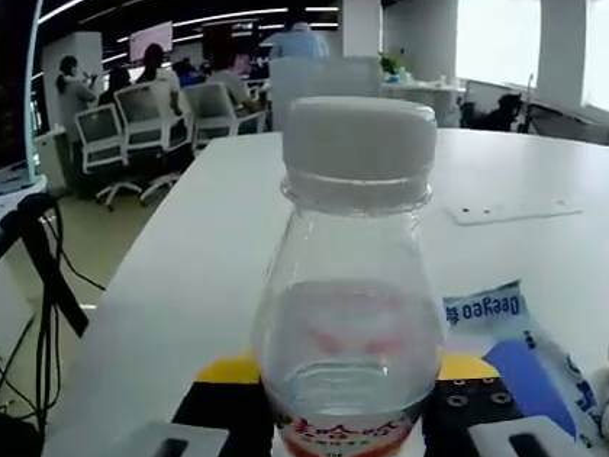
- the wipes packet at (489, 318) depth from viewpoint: 0.21m
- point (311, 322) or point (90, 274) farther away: point (90, 274)
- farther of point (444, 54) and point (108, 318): point (444, 54)
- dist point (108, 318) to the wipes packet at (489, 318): 0.36m
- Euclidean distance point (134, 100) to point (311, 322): 2.48m
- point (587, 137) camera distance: 1.47m
